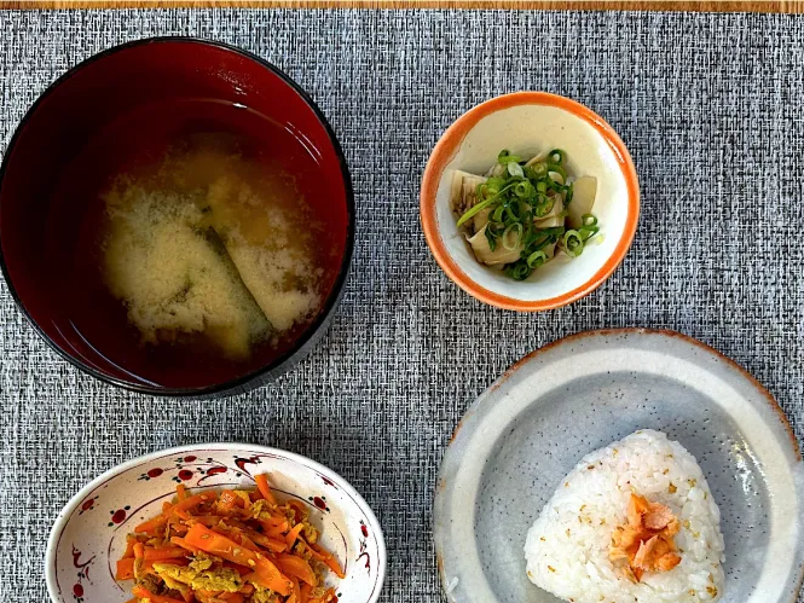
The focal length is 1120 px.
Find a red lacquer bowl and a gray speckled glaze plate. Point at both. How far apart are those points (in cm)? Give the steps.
Red lacquer bowl: pixel (106, 146), depth: about 42.9 cm
Gray speckled glaze plate: pixel (550, 446), depth: about 46.2 cm
Gap across the image: about 21.0 cm
Depth gap = 46.2 - 42.9 = 3.3 cm
Straight-line distance = sqrt(gap across the image^2 + depth gap^2) = sqrt(21.0^2 + 3.3^2) = 21.3 cm
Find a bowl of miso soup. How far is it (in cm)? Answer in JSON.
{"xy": [177, 219], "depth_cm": 42.6}
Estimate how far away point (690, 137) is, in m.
0.472
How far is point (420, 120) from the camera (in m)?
0.470
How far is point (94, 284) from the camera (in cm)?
42.8
